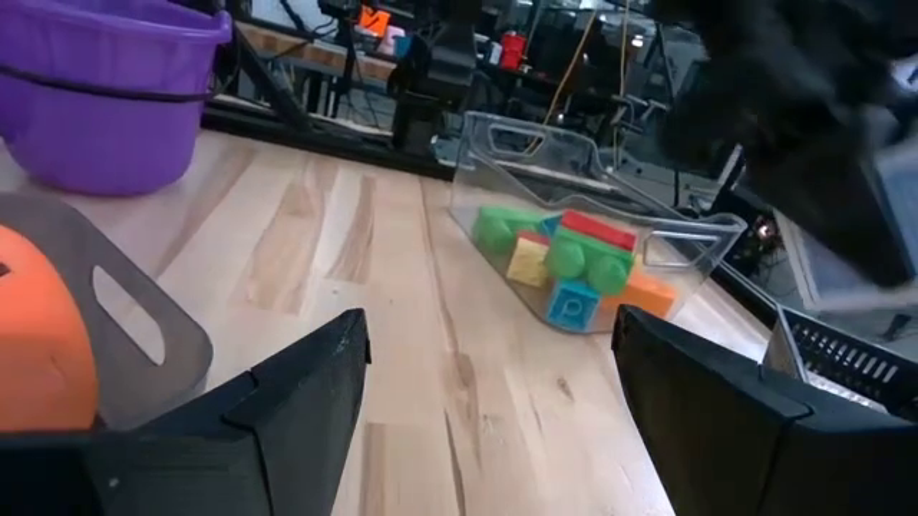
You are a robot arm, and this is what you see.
[request] How long is it, the green block at <581, 258>? Tell me briefly.
[reply] Looks like 62 millimetres.
[request] Tell me how wide the green block at <581, 258> is. Answer in a sentence.
[reply] I'd estimate 33 millimetres.
[request] Camera distance of the green block at <581, 258>? Answer in a sentence.
[reply] I'd say 356 millimetres.
[request] Report the point-to-point distance between the green block at <581, 258> and the slotted black basket at <849, 360>. Tell me briefly.
[reply] Roughly 238 millimetres in a straight line.
